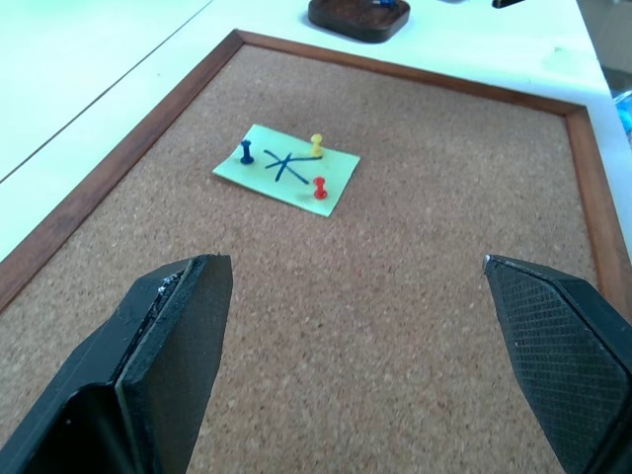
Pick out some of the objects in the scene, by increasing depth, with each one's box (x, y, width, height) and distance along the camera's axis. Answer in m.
- cork board: [0, 32, 629, 441]; 0.177 m
- red push pin: [313, 177, 15, 23]; 0.229 m
- yellow push pin: [311, 133, 13, 24]; 0.250 m
- green paper note: [213, 124, 146, 92]; 0.252 m

